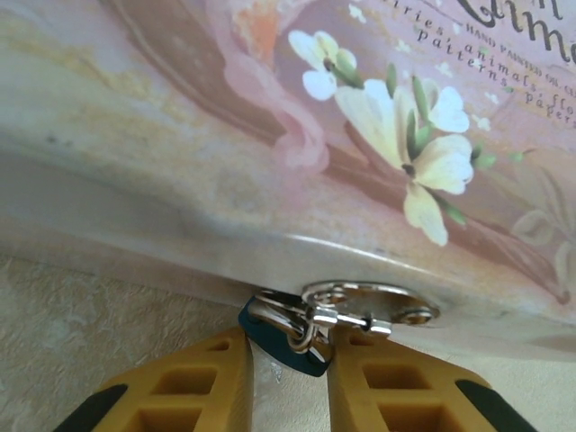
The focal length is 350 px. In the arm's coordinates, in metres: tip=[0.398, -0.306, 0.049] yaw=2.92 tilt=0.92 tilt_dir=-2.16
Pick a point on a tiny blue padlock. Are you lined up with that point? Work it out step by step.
Tiny blue padlock: at (281, 340)
Where the gripper would land, going straight down: (287, 341)
Gap right in the image ≈ -0.005 m
Gap up in the image ≈ 0.000 m
Image right, in the arm's axes = (cos(yaw), sin(yaw)) = (cos(2.92), sin(2.92)) = (-0.976, 0.220)
Image up, in the arm's axes = (-sin(yaw), cos(yaw)) = (-0.220, -0.976)
Move = gap right · image right + gap up · image up = -0.005 · (-0.976, 0.220) + 0.000 · (-0.220, -0.976) = (0.005, -0.001) m
Goal = tip + move = (0.398, -0.306) + (0.005, -0.001) = (0.403, -0.307) m
Distance to move = √(0.005² + (-0.001)²) = 0.005 m
Lined up (within 0.02 m)? 0.005 < 0.02, so yes
